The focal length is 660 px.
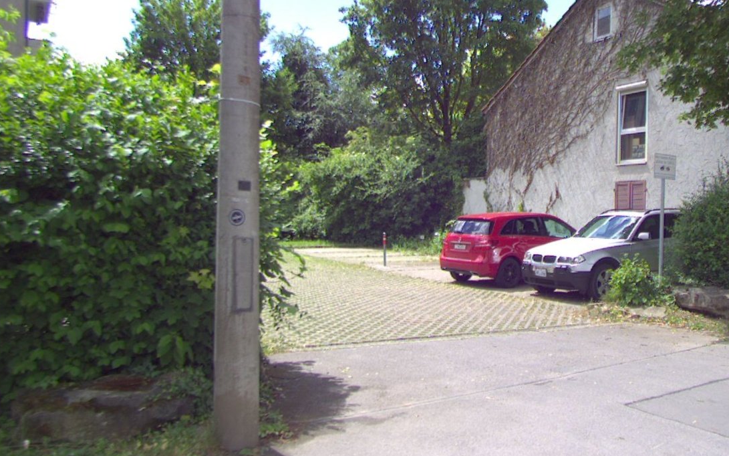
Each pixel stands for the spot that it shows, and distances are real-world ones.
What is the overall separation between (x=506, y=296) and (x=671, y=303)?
2.86 meters

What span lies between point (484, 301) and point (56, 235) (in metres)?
7.80

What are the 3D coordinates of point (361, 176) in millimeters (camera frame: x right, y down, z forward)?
(-72, -2025, 27664)

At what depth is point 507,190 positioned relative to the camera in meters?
23.7

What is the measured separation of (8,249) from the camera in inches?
186

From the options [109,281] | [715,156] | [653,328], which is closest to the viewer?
[109,281]

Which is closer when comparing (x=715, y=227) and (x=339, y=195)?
(x=715, y=227)

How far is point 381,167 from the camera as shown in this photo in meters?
28.0

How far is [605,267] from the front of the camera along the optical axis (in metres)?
11.4

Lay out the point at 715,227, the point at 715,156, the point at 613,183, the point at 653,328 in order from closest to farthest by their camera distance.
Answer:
the point at 653,328 < the point at 715,227 < the point at 715,156 < the point at 613,183

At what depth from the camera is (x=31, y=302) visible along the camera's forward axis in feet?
14.3

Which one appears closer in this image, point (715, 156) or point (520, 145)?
point (715, 156)

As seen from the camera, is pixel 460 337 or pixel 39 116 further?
pixel 460 337

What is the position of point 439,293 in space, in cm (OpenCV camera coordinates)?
(138, 115, 1192)

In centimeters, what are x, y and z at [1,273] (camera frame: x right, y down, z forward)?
(-220, 27, 430)

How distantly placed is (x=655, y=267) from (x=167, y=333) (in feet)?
32.7

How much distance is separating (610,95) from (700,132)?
3.40 meters

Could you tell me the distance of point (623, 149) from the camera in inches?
747

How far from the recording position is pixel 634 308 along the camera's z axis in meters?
9.99

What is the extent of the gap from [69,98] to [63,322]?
144 cm

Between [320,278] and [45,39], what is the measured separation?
9332 millimetres

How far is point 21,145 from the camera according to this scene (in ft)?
14.7

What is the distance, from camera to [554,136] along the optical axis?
21.5m
